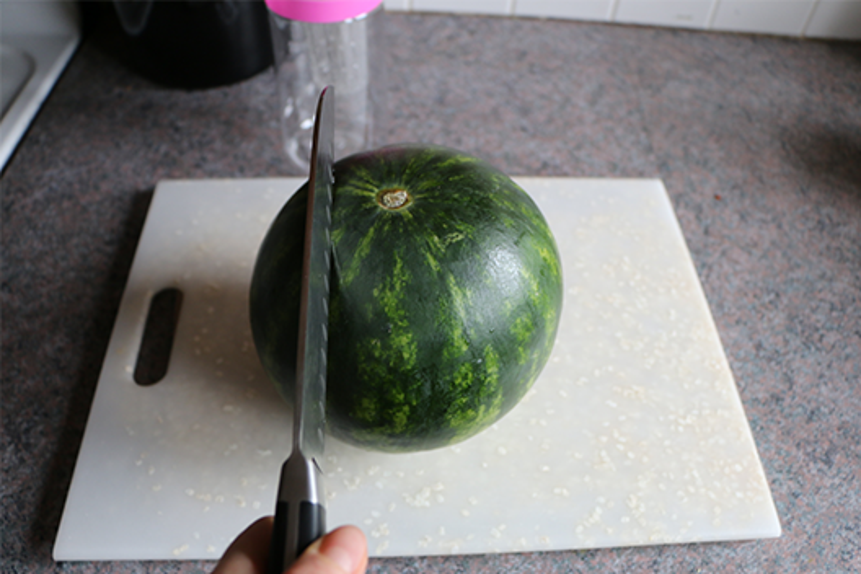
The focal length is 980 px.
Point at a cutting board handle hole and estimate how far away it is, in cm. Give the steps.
Location: (158, 336)
Edges: (145, 385), (172, 287)
Size in pixels = √((172 - 145)² + (385 - 287)²) = 102 px
True size ≈ 7.2 cm
Depth = focal length × true size / size in pixels = 980 × 7.2 / 102 = 69.2 cm
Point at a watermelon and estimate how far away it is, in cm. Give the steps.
Location: (416, 297)
Edges: (344, 441), (481, 163)
Size in pixels = √((481 - 344)² + (441 - 163)²) = 310 px
True size ≈ 17.0 cm
Depth = focal length × true size / size in pixels = 980 × 17.0 / 310 = 53.7 cm
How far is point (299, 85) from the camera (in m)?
0.906
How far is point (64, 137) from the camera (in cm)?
85.6
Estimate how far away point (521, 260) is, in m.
0.549
